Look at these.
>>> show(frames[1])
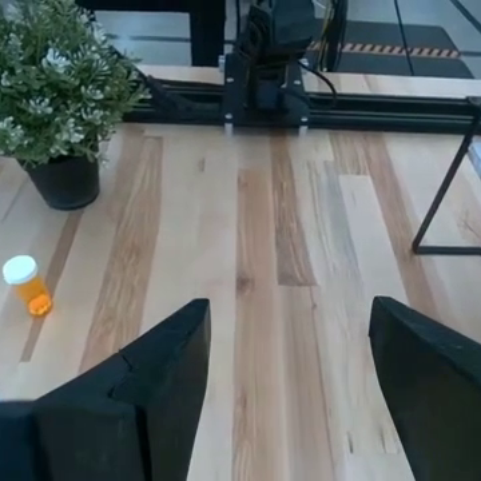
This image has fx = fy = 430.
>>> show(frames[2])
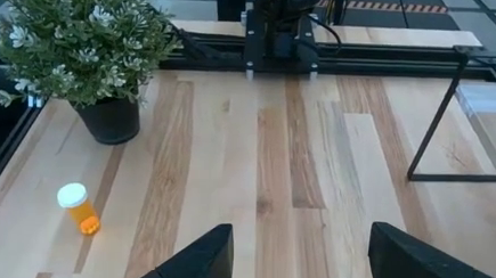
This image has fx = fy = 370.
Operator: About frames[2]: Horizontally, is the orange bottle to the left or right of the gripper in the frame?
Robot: left
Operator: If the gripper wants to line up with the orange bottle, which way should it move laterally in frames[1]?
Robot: left
